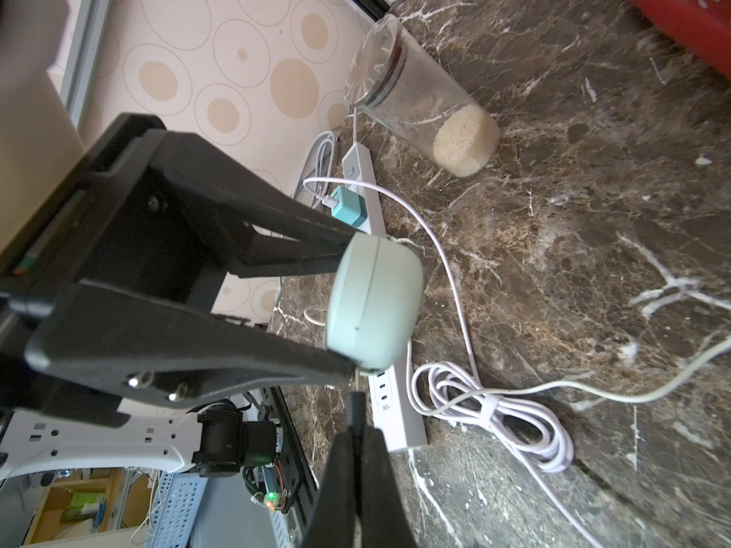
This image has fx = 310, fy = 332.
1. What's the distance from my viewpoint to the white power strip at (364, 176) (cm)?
Maybe 47.8 cm.
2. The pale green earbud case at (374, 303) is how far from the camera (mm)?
It's roughly 89 mm from the lens.
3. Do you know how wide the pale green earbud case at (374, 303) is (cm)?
It's about 2.6 cm across.
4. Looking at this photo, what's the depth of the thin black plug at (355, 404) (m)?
Estimated at 0.094 m.
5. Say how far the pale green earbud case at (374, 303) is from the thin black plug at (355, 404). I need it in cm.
The distance is about 3.0 cm.
